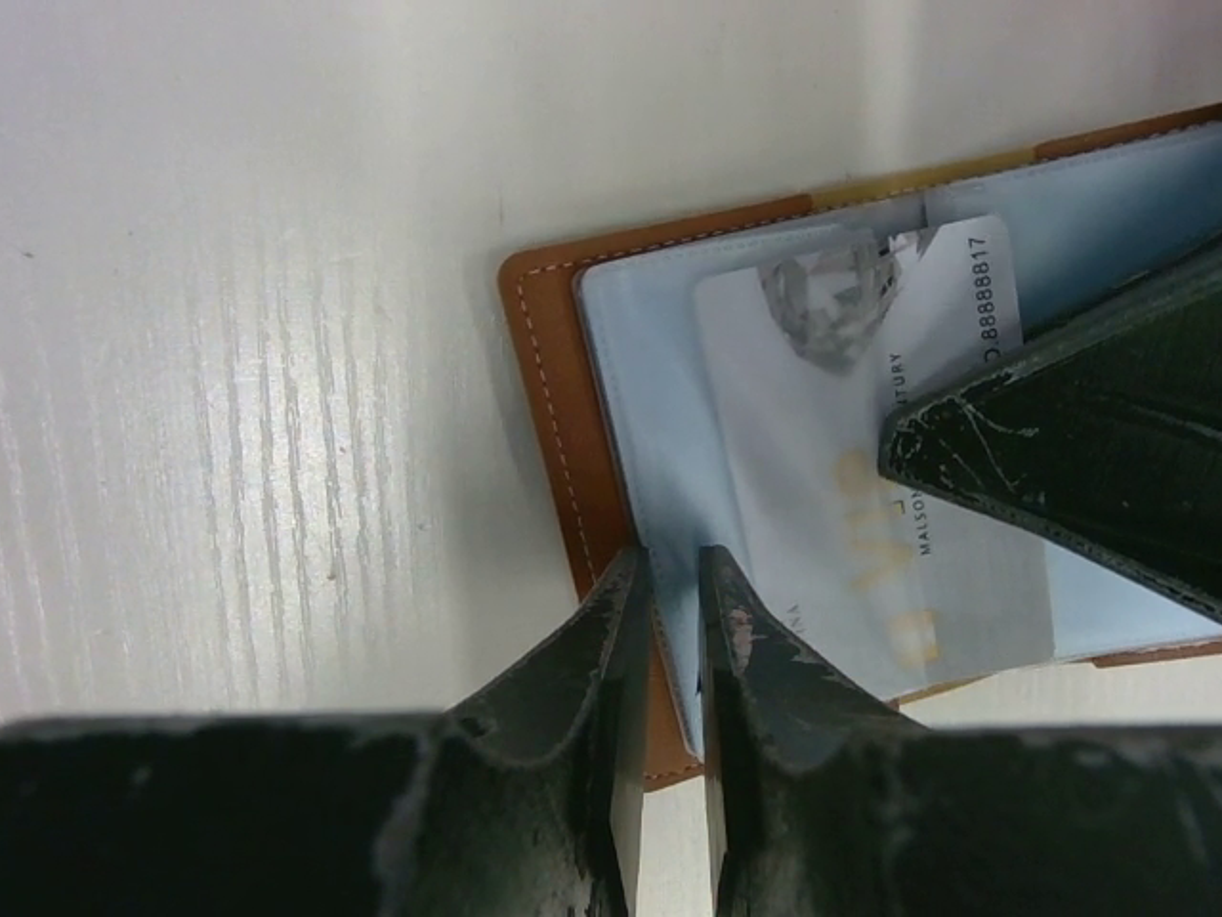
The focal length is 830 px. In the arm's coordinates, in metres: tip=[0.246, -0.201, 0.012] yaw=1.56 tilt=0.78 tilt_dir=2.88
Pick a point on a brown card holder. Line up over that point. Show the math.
Brown card holder: at (539, 272)
Spot straight below the gripper: (666, 555)
Gap right in the picture ≈ -0.023 m
Gap up in the picture ≈ 0.052 m
Picture right, in the arm's axes = (cos(yaw), sin(yaw)) = (cos(1.56), sin(1.56)) = (0.011, 1.000)
Picture up, in the arm's axes = (-sin(yaw), cos(yaw)) = (-1.000, 0.011)
Move = gap right * picture right + gap up * picture up = -0.023 * (0.011, 1.000) + 0.052 * (-1.000, 0.011) = (-0.052, -0.022) m
New position = tip + move = (0.246, -0.201) + (-0.052, -0.022) = (0.194, -0.223) m
Length of the move = sqrt((-0.052)^2 + (-0.022)^2) = 0.056 m
Lined up already (within 0.02 m)? 0.056 >= 0.02, so no
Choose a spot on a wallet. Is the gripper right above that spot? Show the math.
Wallet: at (1152, 182)
Spot straight below the gripper: (666, 555)
Gap right in the picture ≈ 0.080 m
Gap up in the picture ≈ 0.067 m
Picture right, in the arm's axes = (cos(yaw), sin(yaw)) = (cos(1.56), sin(1.56)) = (0.011, 1.000)
Picture up, in the arm's axes = (-sin(yaw), cos(yaw)) = (-1.000, 0.011)
Move = gap right * picture right + gap up * picture up = 0.080 * (0.011, 1.000) + 0.067 * (-1.000, 0.011) = (-0.066, 0.081) m
New position = tip + move = (0.246, -0.201) + (-0.066, 0.081) = (0.180, -0.120) m
Length of the move = sqrt((-0.066)^2 + 0.081^2) = 0.104 m
Lined up (within 0.02 m)? 0.104 >= 0.02, so no
